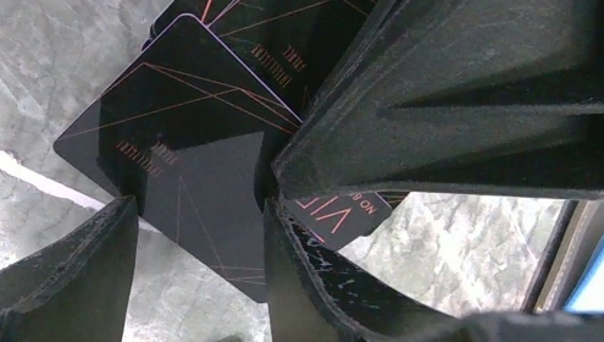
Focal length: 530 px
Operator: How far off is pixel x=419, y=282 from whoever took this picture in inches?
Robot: Roughly 8.0 in.
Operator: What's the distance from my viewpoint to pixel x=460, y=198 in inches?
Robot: Roughly 7.9 in.
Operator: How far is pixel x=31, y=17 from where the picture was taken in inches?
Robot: Roughly 4.8 in.
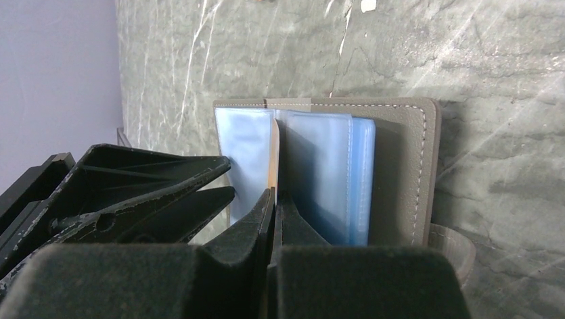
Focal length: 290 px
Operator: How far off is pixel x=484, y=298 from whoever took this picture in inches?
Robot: Roughly 3.5 in.
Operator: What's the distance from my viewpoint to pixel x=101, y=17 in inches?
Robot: Roughly 19.6 in.
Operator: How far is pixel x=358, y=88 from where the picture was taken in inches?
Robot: Roughly 4.7 in.
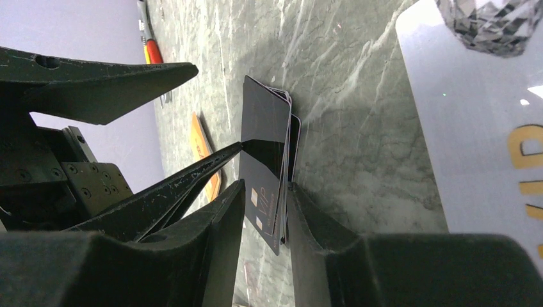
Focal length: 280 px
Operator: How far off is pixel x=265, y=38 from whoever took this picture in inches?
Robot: Roughly 6.2 in.
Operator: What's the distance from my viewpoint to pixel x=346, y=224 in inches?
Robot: Roughly 4.7 in.
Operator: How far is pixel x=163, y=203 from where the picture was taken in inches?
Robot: Roughly 5.4 in.
